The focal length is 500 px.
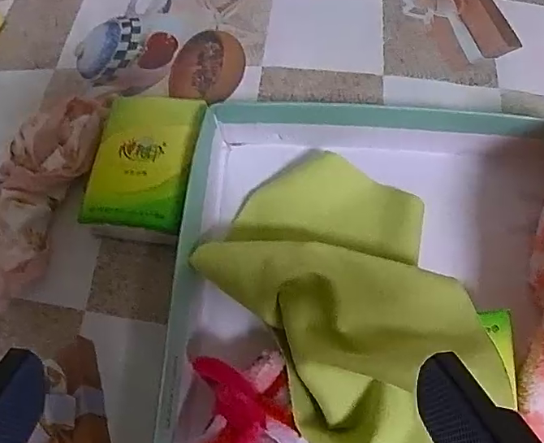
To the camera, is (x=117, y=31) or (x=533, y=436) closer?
(x=533, y=436)

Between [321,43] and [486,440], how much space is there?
0.709ft

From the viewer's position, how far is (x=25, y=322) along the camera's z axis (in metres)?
0.21

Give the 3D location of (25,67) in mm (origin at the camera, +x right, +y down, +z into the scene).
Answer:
(-148, -94, 266)

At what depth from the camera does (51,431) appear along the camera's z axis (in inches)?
7.44

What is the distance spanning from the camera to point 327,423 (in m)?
0.17

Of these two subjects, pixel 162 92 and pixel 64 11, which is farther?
pixel 64 11

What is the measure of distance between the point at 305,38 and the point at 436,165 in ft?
0.32

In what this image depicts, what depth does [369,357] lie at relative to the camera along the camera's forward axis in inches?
6.39

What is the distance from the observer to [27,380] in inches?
3.73

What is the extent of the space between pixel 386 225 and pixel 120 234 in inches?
4.50

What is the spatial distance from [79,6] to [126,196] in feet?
0.53

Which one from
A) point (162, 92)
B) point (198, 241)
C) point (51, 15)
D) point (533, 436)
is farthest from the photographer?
point (51, 15)

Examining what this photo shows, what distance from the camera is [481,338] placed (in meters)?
0.15

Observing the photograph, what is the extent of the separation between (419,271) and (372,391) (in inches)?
1.83

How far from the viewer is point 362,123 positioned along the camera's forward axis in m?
0.21

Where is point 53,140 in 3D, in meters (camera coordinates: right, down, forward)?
(-0.101, -0.038, 0.214)

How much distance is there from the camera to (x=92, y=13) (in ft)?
0.91

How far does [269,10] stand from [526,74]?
0.479 feet

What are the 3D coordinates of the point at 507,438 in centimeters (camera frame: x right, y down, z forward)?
(4.3, 3.9, 7.7)

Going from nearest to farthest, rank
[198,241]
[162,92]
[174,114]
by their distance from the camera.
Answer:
1. [198,241]
2. [174,114]
3. [162,92]

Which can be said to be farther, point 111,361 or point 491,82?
point 491,82

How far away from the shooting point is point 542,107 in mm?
227
